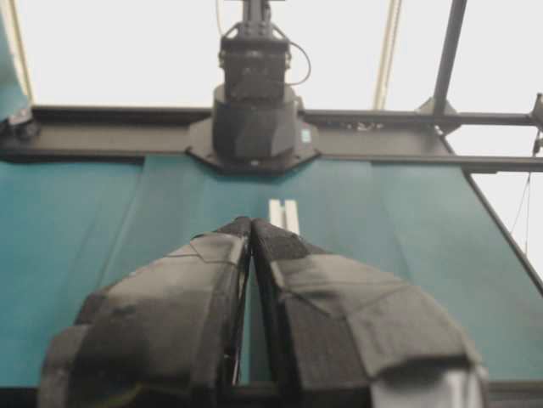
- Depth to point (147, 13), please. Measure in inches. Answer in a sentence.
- Point (147, 13) sits 47.0 inches from the camera.
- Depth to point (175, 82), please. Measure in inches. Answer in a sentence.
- Point (175, 82) sits 50.3 inches from the camera.
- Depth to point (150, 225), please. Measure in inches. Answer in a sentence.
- Point (150, 225) sits 26.0 inches from the camera.
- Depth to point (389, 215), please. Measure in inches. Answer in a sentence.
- Point (389, 215) sits 27.1 inches from the camera.
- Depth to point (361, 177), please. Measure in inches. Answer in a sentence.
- Point (361, 177) sits 30.5 inches from the camera.
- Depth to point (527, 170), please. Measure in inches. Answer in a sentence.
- Point (527, 170) sits 32.2 inches from the camera.
